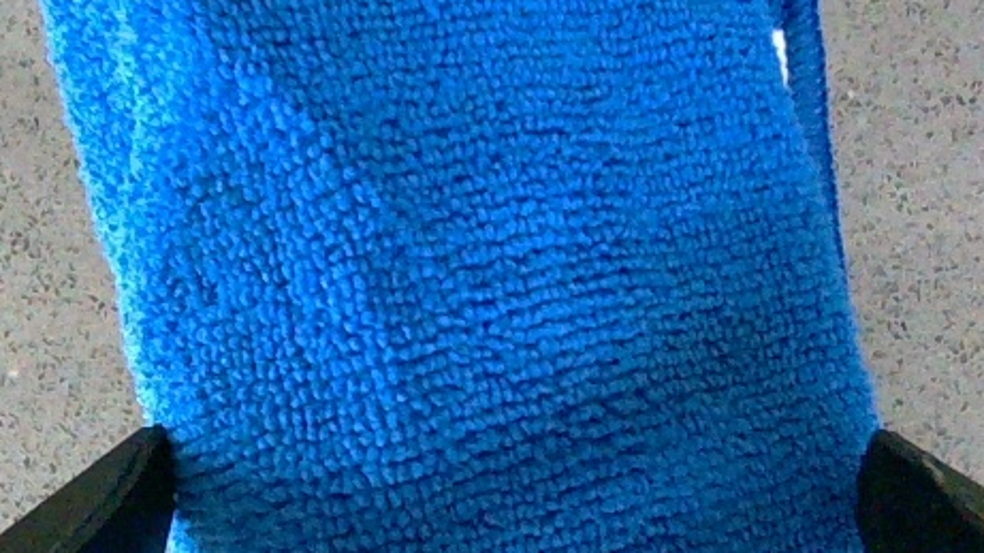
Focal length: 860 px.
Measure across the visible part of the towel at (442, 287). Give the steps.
True size ≈ 9.0 cm
Edges: (126, 354), (828, 206)
Size in pixels = √((828 - 126)² + (354 - 206)²) = 717 px
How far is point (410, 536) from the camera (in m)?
0.09
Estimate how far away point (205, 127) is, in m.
0.09
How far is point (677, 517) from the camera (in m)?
0.10
